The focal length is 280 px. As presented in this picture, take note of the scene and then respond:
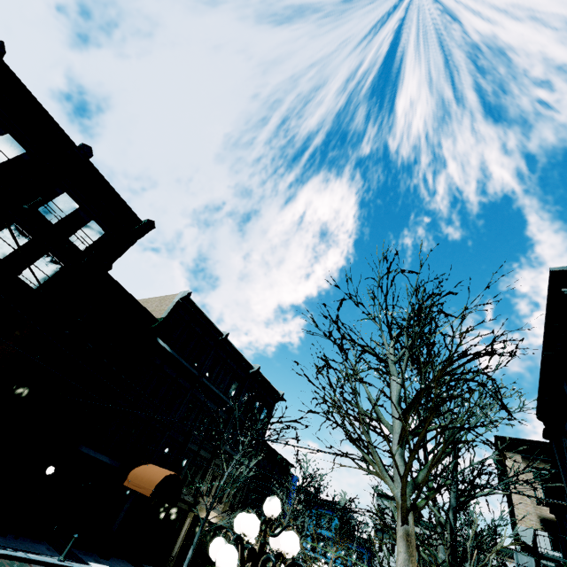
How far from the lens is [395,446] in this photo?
17.3 ft

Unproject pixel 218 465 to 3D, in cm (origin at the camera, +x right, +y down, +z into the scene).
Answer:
(-503, 1406, 2189)

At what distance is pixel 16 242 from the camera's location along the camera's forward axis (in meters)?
3.70

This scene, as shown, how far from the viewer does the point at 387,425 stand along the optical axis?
5.64m

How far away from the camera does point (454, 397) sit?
4438 mm

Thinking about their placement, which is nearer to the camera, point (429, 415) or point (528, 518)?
point (429, 415)

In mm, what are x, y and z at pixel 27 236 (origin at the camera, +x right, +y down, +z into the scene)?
(-12489, -2265, 13805)

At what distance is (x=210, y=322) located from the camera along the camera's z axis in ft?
74.2

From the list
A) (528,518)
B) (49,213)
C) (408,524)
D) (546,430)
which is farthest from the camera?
(528,518)

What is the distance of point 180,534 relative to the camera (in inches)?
731

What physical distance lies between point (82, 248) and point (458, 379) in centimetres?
1827

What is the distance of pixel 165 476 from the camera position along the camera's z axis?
14.5 m

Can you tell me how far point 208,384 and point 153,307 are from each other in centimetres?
731

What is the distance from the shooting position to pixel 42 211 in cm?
1446

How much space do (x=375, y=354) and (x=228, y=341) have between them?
18.4 m

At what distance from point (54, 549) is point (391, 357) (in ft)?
57.4

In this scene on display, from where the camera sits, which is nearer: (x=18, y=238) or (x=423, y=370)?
(x=423, y=370)

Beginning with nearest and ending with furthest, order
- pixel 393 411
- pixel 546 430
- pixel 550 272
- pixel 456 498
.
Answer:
1. pixel 393 411
2. pixel 550 272
3. pixel 546 430
4. pixel 456 498

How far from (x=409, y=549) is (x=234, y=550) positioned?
9.32 feet

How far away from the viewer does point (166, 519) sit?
60.1 ft

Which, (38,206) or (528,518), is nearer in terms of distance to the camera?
(38,206)

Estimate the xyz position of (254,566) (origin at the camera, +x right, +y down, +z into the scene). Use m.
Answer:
(-0.35, 3.44, 3.45)

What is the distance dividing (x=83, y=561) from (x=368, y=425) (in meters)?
16.7
